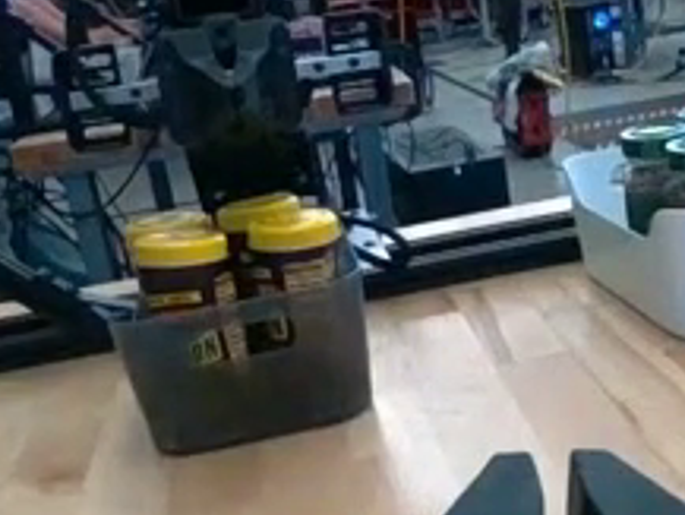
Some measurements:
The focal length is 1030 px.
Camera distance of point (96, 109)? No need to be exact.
Approximately 58 centimeters
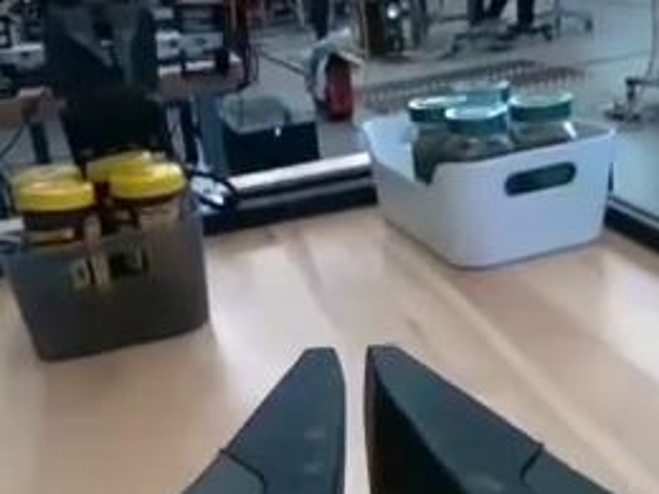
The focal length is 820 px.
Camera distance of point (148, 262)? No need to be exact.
Approximately 53 centimeters
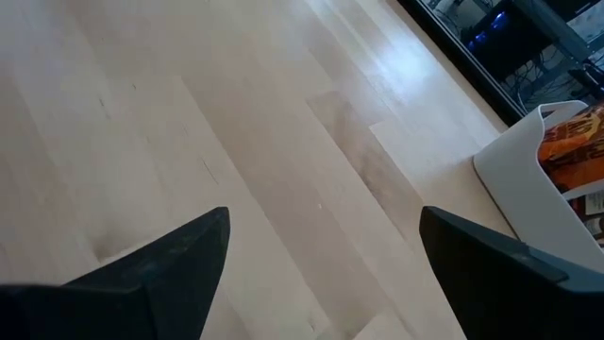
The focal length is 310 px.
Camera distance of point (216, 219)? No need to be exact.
Approximately 9 centimeters
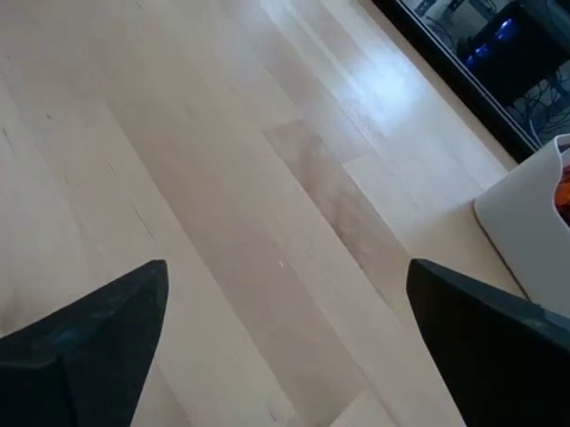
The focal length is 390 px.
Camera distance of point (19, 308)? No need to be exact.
Approximately 16 centimeters
